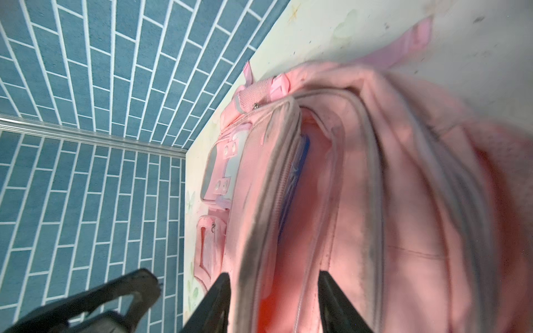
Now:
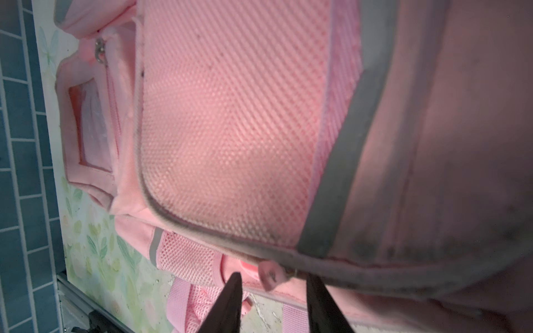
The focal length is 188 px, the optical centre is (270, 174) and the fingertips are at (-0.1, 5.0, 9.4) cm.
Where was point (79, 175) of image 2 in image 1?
[198, 272]
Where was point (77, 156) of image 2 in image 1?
[199, 261]
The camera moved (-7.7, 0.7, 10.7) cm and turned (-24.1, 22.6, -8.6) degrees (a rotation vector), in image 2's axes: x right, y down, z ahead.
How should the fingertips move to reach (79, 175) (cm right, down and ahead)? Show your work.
Match in image 1: (198, 272)
Lens distortion: small, but non-square pixels can throw off triangulation
Estimated depth: about 18.9 cm
Right of the camera: about -19.4 cm
Down from the camera: about 0.1 cm
Offset = (right, down, depth) - fingertips = (-19.4, 0.1, 18.9) - (-0.1, 5.0, 9.4) = (-19.3, -4.9, 9.5) cm
Between the fingers? no
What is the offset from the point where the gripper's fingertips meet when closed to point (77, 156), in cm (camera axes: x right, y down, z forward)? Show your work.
Match in image 1: (199, 261)
Lens distortion: small, but non-square pixels can throw off triangulation
Estimated depth: about 18.9 cm
Right of the camera: about -19.6 cm
Down from the camera: about -1.7 cm
Offset = (right, down, depth) - fingertips = (-19.6, -1.7, 18.9) - (-0.1, 5.0, 9.4) = (-19.5, -6.7, 9.5) cm
Between the fingers? no
